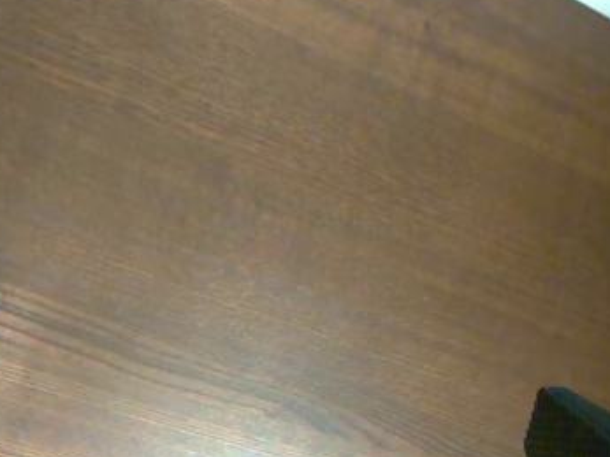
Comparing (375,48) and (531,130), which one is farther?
(531,130)

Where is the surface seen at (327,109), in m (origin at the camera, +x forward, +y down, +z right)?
(0.445, -0.092, 0.017)

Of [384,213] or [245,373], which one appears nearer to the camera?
[245,373]

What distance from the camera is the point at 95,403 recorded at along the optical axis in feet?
1.252

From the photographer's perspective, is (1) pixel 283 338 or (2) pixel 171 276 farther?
(1) pixel 283 338

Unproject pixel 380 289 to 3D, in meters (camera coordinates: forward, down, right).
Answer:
(0.459, 0.047, 0.058)

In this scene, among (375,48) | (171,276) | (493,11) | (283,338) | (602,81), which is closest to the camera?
(171,276)

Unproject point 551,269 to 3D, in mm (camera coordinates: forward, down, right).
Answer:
(519, 35, 212)

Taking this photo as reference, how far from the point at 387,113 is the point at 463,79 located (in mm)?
79

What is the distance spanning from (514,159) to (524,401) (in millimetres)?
206

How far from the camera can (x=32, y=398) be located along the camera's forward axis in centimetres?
36.7

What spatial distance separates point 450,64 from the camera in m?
0.485

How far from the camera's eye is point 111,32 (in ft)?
1.270

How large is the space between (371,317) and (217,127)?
7.45 inches

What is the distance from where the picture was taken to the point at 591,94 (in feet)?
1.767

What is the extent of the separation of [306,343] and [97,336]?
6.03 inches

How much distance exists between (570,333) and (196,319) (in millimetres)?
332

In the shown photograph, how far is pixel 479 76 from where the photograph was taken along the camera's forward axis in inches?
19.49

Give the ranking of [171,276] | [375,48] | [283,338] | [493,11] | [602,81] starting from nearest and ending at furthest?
[171,276] < [283,338] < [375,48] < [493,11] < [602,81]

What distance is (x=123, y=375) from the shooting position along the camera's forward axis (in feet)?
1.274

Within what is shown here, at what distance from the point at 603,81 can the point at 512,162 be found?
5.12 inches

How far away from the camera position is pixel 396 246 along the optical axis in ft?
1.524

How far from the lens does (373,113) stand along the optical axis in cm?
45.9
